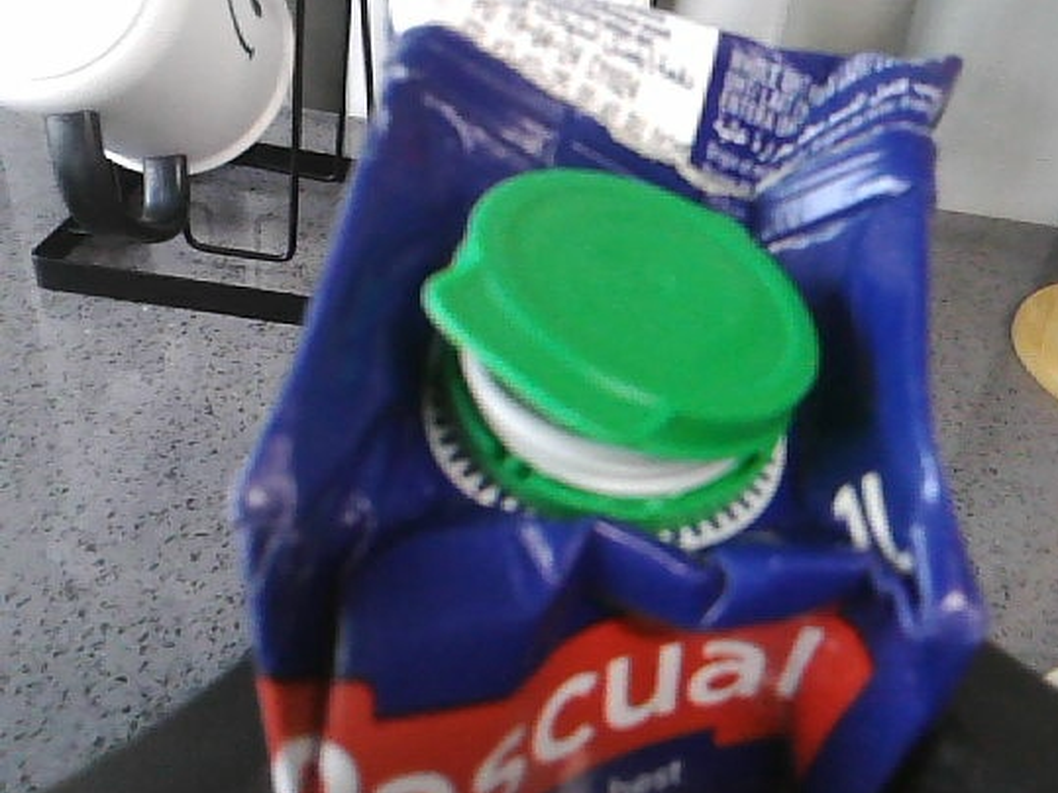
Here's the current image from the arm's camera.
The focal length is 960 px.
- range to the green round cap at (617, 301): 7.0 centimetres.
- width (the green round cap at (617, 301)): 2.7 centimetres.
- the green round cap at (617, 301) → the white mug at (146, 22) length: 27.0 centimetres.
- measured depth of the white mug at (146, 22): 28.3 centimetres.
